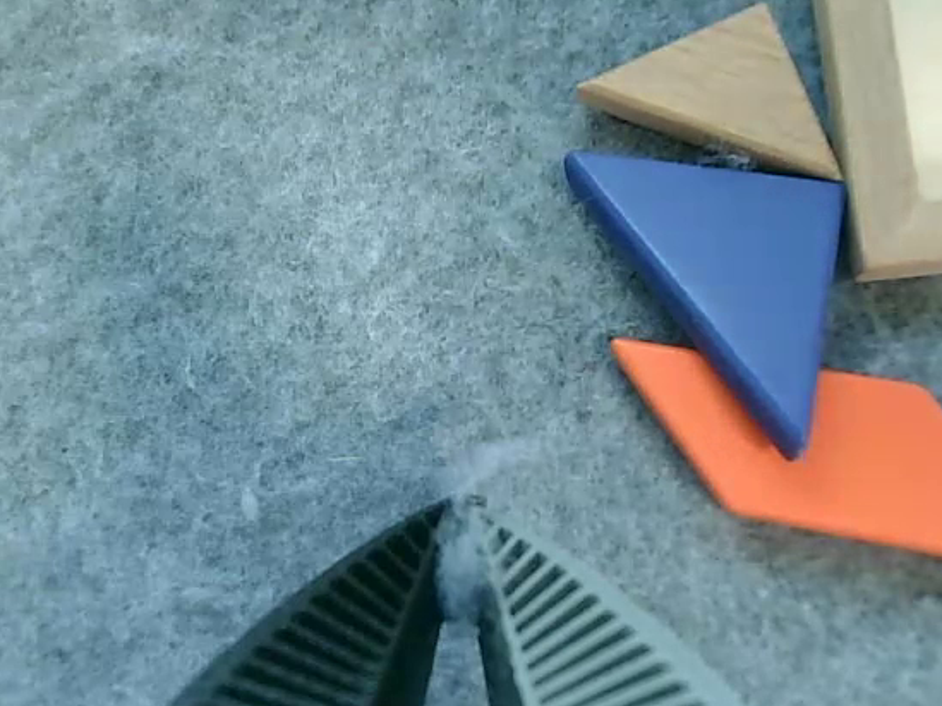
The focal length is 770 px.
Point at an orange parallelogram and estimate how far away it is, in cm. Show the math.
Position in the image: (889, 473)
Opposite edges: (809, 530), (841, 373)
Span in the image = √((841 - 809)² + (530 - 373)²) = 160 px
Real span ≈ 2.5 cm
Depth = focal length · real span / span in the image = 770 · 2.5 / 160 = 12.0 cm
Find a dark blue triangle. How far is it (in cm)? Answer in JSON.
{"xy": [733, 248], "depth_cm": 12.4}
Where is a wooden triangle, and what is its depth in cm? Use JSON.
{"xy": [724, 85], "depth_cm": 13.1}
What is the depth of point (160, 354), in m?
0.161
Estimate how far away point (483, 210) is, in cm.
14.8
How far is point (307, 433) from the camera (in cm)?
15.1
